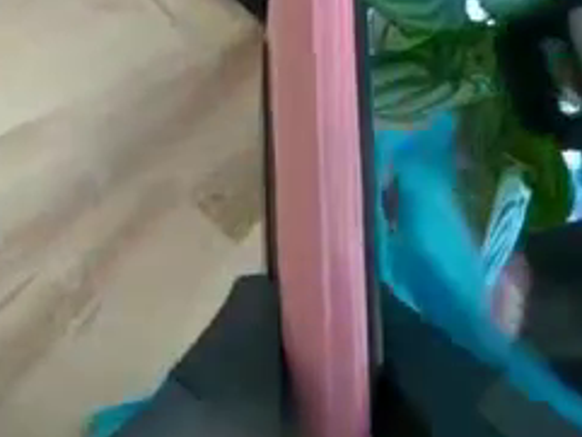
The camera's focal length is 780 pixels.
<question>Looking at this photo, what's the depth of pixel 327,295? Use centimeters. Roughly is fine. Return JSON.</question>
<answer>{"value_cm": 8}</answer>
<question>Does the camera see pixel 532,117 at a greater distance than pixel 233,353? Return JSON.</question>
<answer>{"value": true}</answer>
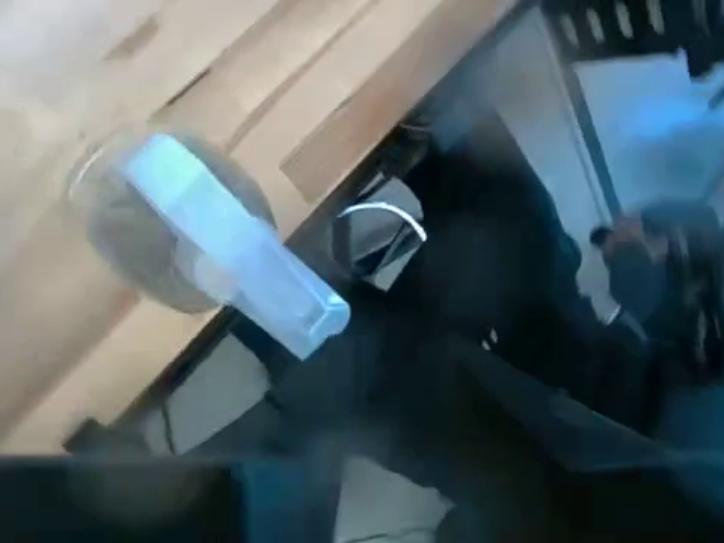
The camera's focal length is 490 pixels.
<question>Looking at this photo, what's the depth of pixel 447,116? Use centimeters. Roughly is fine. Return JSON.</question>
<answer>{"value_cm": 46}</answer>
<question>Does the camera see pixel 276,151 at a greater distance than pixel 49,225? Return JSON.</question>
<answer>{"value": true}</answer>
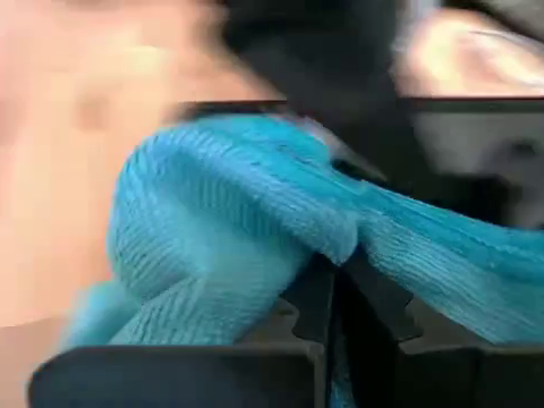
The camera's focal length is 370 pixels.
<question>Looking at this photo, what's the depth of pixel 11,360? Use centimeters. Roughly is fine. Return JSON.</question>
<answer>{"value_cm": 13}</answer>
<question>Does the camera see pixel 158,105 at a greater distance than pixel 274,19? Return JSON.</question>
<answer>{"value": true}</answer>
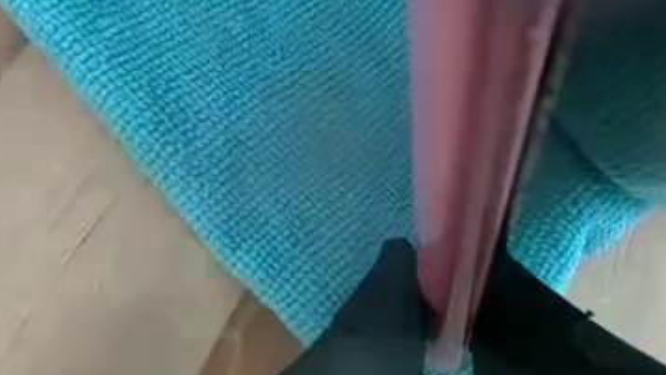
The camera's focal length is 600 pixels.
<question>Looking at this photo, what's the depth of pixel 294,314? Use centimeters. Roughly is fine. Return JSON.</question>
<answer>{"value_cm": 12}</answer>
